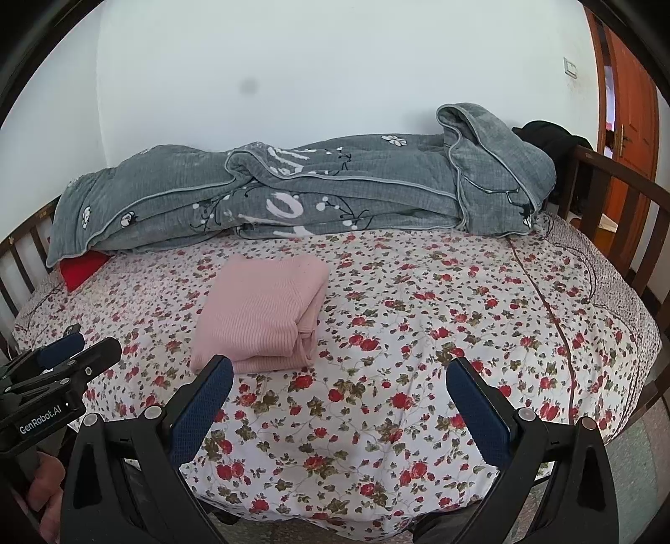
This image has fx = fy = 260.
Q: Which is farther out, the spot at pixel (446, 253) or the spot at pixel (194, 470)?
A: spot at pixel (446, 253)
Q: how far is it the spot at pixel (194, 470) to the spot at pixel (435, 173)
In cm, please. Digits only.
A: 76.7
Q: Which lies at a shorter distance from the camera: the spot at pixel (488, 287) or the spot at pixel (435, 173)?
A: spot at pixel (488, 287)
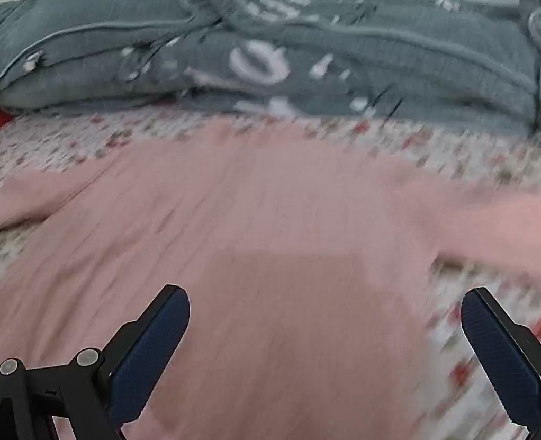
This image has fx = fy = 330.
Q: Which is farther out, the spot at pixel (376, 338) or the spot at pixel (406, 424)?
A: spot at pixel (376, 338)
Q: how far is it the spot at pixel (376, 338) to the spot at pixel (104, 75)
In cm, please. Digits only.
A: 61.4
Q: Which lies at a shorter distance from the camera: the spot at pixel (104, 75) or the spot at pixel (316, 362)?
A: spot at pixel (316, 362)
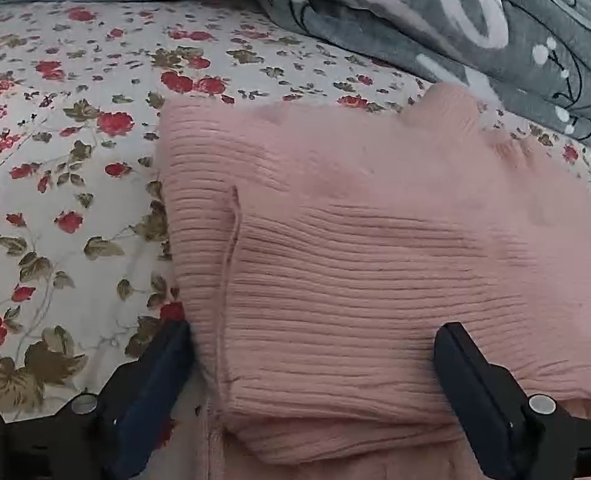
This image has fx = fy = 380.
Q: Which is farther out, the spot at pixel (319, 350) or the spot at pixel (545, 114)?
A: spot at pixel (545, 114)
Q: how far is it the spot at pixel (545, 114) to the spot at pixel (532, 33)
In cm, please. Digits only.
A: 9.1
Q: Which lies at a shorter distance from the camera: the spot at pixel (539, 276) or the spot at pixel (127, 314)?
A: spot at pixel (127, 314)
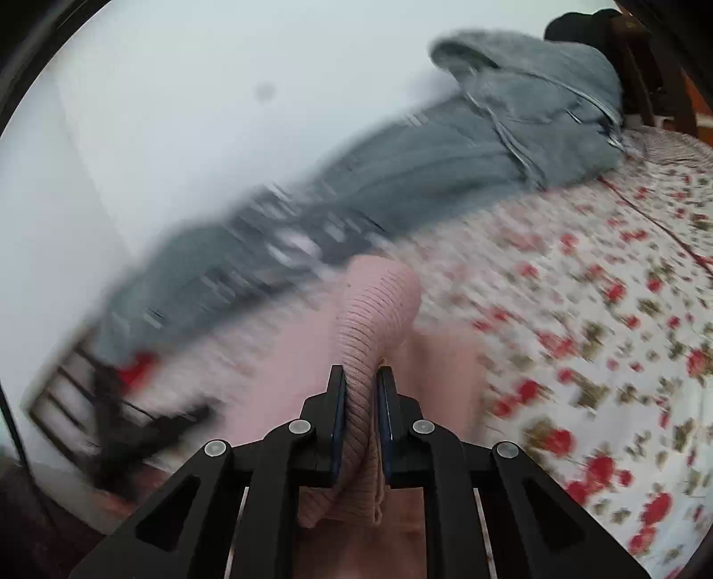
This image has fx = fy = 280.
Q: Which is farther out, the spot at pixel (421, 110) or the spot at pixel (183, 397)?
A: spot at pixel (421, 110)
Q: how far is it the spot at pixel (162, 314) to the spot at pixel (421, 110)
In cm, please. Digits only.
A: 91.2
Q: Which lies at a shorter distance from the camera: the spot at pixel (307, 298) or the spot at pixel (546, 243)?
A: spot at pixel (546, 243)
